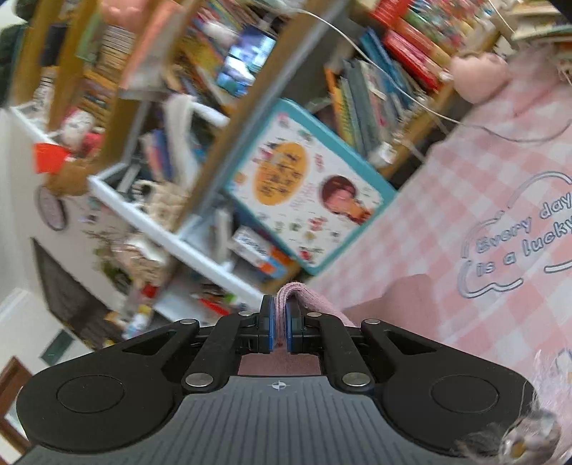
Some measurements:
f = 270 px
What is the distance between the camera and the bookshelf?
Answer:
around 52.6 centimeters
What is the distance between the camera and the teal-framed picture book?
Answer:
around 51.4 centimeters
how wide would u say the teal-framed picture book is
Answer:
around 28.1 centimeters
